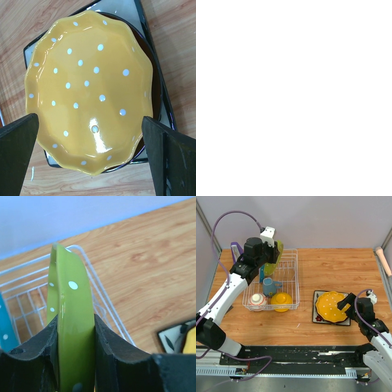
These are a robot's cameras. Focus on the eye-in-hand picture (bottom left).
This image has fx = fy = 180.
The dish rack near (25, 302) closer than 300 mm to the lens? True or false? false
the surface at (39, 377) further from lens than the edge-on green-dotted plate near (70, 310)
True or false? false
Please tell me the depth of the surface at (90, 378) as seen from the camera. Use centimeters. roughly 9.9 cm
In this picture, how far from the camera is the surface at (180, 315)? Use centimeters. roughly 50.4 cm
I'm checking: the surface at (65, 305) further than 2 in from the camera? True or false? true
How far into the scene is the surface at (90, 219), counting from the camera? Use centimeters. roughly 55.2 cm
